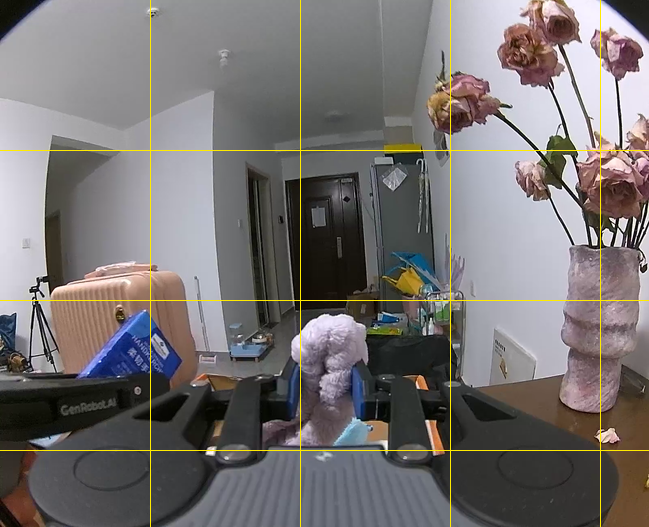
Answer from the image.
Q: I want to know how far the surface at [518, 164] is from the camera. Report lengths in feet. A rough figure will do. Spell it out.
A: One foot
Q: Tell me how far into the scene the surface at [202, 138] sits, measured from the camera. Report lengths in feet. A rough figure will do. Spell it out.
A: Eight feet
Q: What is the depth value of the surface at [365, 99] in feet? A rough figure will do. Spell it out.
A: Ten feet
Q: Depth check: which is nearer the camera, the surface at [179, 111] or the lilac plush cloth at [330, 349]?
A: The lilac plush cloth at [330, 349]
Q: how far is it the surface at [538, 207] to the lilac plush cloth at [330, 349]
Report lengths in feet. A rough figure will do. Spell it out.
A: Three feet
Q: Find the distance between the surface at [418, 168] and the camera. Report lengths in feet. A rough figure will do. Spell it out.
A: Nine feet
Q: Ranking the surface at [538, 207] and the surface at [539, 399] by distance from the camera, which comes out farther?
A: The surface at [538, 207]
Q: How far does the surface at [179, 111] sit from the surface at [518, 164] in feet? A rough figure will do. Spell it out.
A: Eleven feet
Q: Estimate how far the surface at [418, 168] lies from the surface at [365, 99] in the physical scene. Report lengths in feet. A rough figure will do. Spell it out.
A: Four feet
